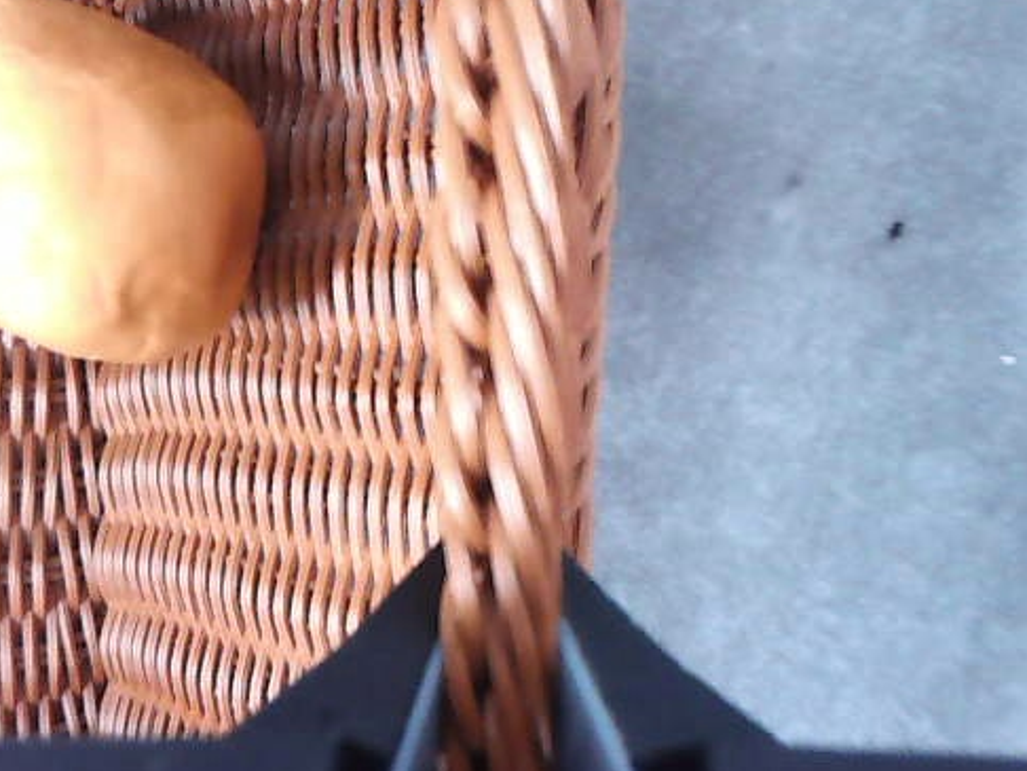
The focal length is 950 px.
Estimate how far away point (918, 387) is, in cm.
20.1
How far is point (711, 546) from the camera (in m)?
0.22
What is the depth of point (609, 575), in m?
0.23
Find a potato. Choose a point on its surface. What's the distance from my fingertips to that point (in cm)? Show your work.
Where the fingertips would meet: at (508, 558), depth ≈ 13.4 cm
Potato: at (60, 167), depth ≈ 14.8 cm
Ahead = object depth − fingertip depth = 14.8 − 13.4 = 1.4 cm
Right of the fingertips ≈ -6.9 cm
Down from the fingertips ≈ -5.8 cm
Total distance = √(ahead² + right² + down²) = √(1.4² + (-6.9)² + (-5.8)²) = 9.1 cm
